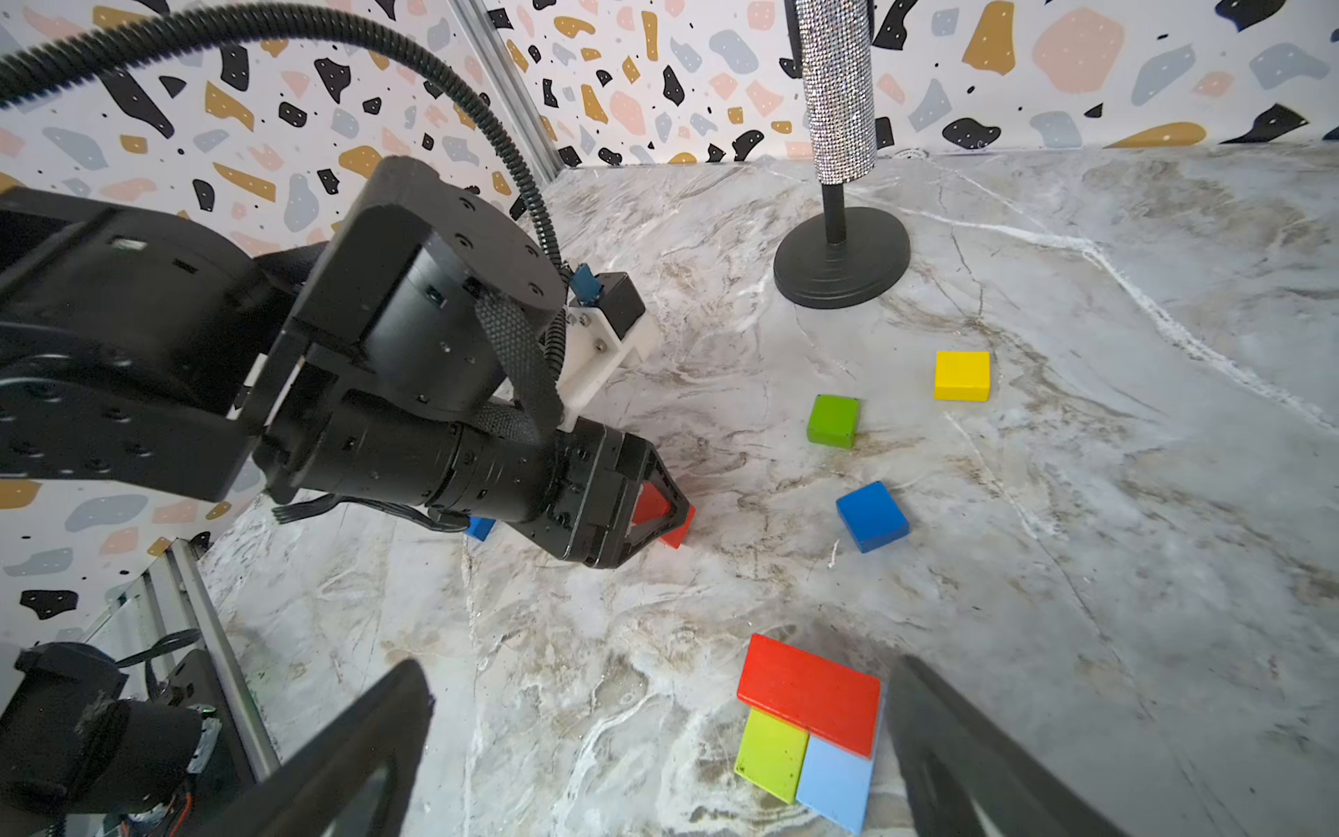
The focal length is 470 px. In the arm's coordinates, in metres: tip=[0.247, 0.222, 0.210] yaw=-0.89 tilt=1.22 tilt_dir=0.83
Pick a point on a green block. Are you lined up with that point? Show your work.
Green block: at (771, 754)
Spot straight below the gripper: (794, 780)
Error right in the picture ≈ -0.010 m
Error up in the picture ≈ 0.010 m
Picture right, in the arm's axes = (cos(yaw), sin(yaw)) = (cos(-0.89), sin(-0.89)) = (0.629, -0.777)
Picture up, in the arm's axes = (-sin(yaw), cos(yaw)) = (0.777, 0.629)
Move = error right × picture right + error up × picture up = -0.010 × (0.629, -0.777) + 0.010 × (0.777, 0.629) = (0.001, 0.014) m
New position = tip + move = (0.247, 0.222) + (0.001, 0.014) = (0.248, 0.236) m
Length of the move = √(0.001² + 0.014²) = 0.014 m
Lined up (within 0.02 m)? 0.014 < 0.02, so yes
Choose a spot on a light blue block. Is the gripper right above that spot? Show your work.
Light blue block: at (834, 790)
Spot straight below the gripper: (794, 780)
Error right in the picture ≈ 0.017 m
Error up in the picture ≈ -0.005 m
Picture right, in the arm's axes = (cos(yaw), sin(yaw)) = (cos(-0.89), sin(-0.89)) = (0.629, -0.777)
Picture up, in the arm's axes = (-sin(yaw), cos(yaw)) = (0.777, 0.629)
Move = error right × picture right + error up × picture up = 0.017 × (0.629, -0.777) + (-0.005) × (0.777, 0.629) = (0.007, -0.016) m
New position = tip + move = (0.247, 0.222) + (0.007, -0.016) = (0.254, 0.206) m
Length of the move = √(0.007² + (-0.016)²) = 0.017 m
Lined up (within 0.02 m)? 0.017 < 0.02, so yes
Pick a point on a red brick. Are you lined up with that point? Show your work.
Red brick: at (807, 692)
Spot straight below the gripper: (794, 780)
Error right in the picture ≈ 0.016 m
Error up in the picture ≈ 0.027 m
Picture right, in the arm's axes = (cos(yaw), sin(yaw)) = (cos(-0.89), sin(-0.89)) = (0.629, -0.777)
Picture up, in the arm's axes = (-sin(yaw), cos(yaw)) = (0.777, 0.629)
Move = error right × picture right + error up × picture up = 0.016 × (0.629, -0.777) + 0.027 × (0.777, 0.629) = (0.031, 0.005) m
New position = tip + move = (0.247, 0.222) + (0.031, 0.005) = (0.278, 0.227) m
Length of the move = √(0.031² + 0.005²) = 0.031 m
Lined up (within 0.02 m)? 0.031 ≥ 0.02, so no
